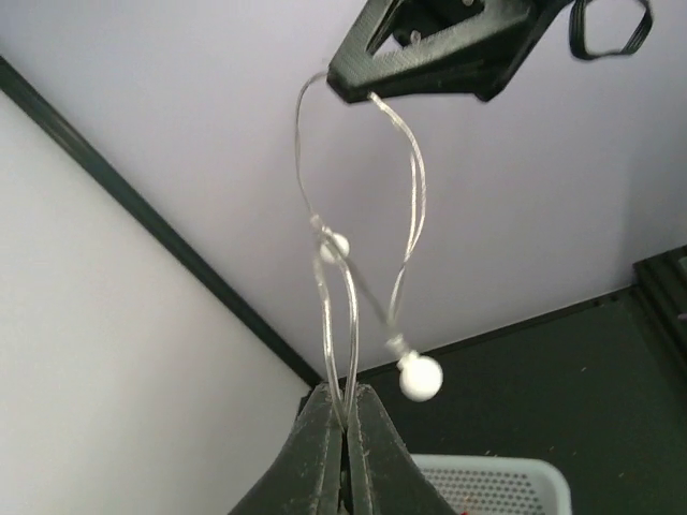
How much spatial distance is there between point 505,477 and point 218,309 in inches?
24.08

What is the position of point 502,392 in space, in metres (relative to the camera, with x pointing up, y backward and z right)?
(-0.224, -0.714, 0.269)

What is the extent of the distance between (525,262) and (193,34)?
0.666 meters

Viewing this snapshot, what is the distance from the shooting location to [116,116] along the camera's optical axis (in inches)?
27.76

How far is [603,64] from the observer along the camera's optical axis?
557 millimetres

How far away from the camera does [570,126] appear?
61.2 cm

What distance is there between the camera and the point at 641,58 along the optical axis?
54.6 cm

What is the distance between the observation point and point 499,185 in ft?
2.251

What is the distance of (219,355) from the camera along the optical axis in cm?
83.9

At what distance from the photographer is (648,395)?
0.582 m

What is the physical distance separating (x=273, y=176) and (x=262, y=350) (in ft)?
1.355

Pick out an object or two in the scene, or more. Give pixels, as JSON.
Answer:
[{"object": "string", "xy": [341, 355]}]

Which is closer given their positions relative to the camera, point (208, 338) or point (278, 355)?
point (208, 338)

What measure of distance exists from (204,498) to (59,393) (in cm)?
29.5

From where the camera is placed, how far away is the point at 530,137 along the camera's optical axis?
0.630m

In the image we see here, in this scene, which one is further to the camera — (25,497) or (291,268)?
(291,268)

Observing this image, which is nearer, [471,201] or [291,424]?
[471,201]

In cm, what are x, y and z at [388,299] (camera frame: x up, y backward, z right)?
(-8.1, -87.5, 9.0)
